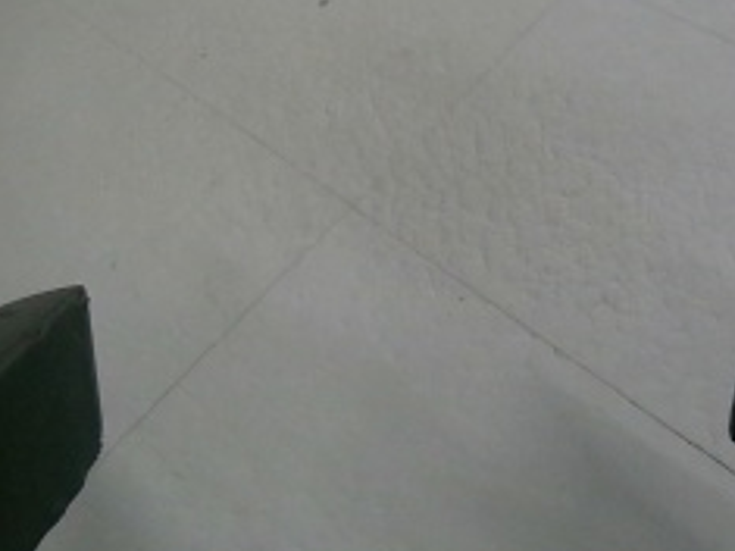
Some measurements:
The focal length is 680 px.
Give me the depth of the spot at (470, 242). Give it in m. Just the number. 0.15
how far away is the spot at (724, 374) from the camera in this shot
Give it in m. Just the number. 0.13
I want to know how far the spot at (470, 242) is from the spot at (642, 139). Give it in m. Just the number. 0.05
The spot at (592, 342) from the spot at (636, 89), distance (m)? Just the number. 0.07
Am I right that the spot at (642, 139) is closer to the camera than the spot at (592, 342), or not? No
